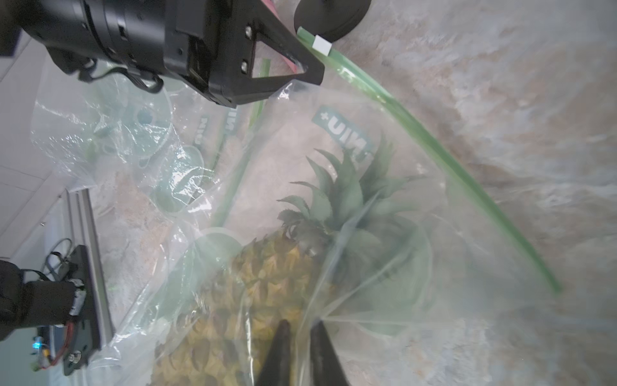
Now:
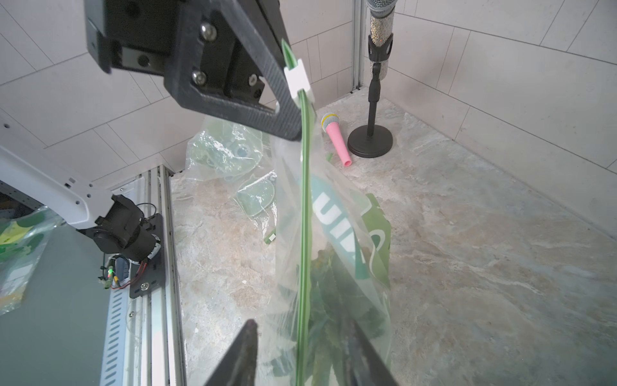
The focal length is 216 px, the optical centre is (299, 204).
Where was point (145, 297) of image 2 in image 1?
[83, 369]
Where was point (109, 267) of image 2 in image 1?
[37, 340]
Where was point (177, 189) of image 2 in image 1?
[97, 202]
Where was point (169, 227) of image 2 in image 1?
[98, 260]
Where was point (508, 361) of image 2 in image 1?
out of view
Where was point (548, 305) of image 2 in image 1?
out of view
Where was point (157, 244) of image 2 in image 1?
[79, 292]
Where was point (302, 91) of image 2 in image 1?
moved
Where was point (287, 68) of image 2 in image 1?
moved
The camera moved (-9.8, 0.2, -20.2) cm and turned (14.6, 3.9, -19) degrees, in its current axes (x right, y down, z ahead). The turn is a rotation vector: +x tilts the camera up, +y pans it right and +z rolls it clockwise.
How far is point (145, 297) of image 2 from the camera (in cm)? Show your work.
In image 1: (83, 369)
Lens distortion: small, but non-square pixels can throw off triangulation
Depth: about 45.2 cm
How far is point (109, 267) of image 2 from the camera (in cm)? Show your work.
In image 1: (37, 340)
Lens distortion: small, but non-square pixels can throw off triangulation
Depth: about 49.5 cm
